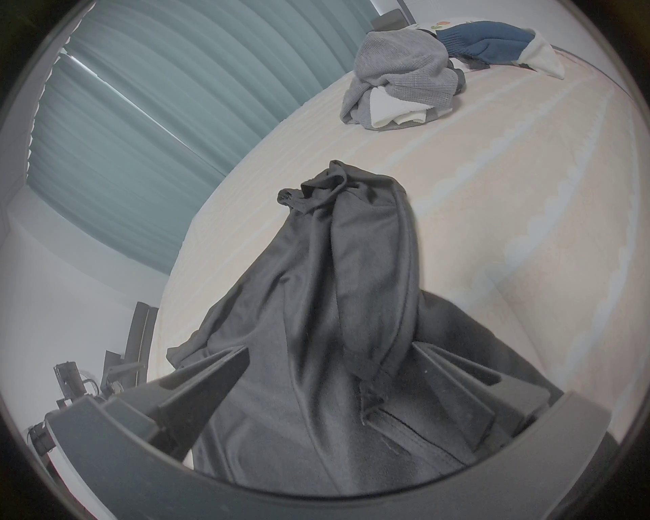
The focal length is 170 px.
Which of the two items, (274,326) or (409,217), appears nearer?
(409,217)

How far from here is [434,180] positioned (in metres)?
0.133

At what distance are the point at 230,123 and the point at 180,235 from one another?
4.012 feet

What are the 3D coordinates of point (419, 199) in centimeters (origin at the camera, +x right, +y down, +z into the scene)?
(8.2, -5.2, 13.5)

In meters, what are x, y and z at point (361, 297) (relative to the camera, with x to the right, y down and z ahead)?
(0.025, 0.025, 0.114)

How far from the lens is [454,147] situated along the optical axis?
13.3cm

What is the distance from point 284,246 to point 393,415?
186 mm

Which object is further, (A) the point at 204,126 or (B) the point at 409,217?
(A) the point at 204,126

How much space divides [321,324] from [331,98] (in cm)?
73.0

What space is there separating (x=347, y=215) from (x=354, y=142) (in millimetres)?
169

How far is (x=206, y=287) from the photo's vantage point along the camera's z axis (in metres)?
0.324

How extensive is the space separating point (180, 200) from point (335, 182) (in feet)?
5.730

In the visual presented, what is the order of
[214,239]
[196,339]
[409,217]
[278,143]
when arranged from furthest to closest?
[278,143]
[214,239]
[196,339]
[409,217]

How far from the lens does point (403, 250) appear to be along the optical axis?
0.114 m

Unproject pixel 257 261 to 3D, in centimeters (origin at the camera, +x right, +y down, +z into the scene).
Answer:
(-8.8, 0.2, 22.2)

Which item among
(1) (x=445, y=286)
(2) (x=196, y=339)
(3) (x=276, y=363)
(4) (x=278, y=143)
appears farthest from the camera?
(4) (x=278, y=143)

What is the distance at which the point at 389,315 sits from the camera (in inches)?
4.01

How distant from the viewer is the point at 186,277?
1.582 feet

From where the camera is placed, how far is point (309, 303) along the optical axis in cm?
13.6

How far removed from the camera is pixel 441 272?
0.104 m

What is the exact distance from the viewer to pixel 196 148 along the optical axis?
991 mm

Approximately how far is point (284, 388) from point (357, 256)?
0.416 feet

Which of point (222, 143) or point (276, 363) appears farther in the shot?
point (222, 143)
